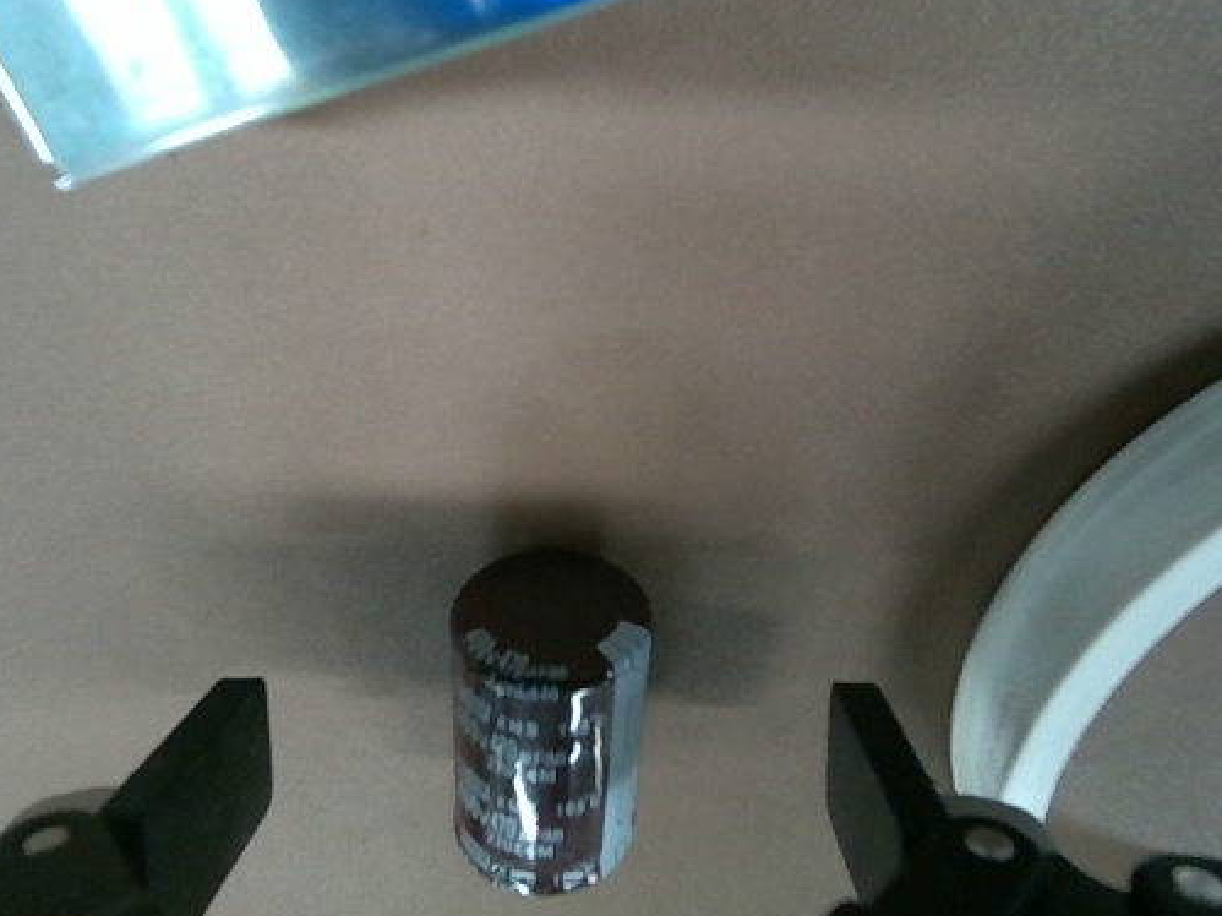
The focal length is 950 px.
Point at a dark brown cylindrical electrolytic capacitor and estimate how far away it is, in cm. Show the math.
Position in the image: (544, 755)
Endpoints: (552, 549), (552, 895)
Size in pixels = 895 − 549 = 346 px
True size ≈ 5.3 cm
Depth = focal length × true size / size in pixels = 950 × 5.3 / 346 = 14.6 cm
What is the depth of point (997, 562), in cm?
15.2
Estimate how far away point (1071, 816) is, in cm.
17.7
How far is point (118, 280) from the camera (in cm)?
13.4
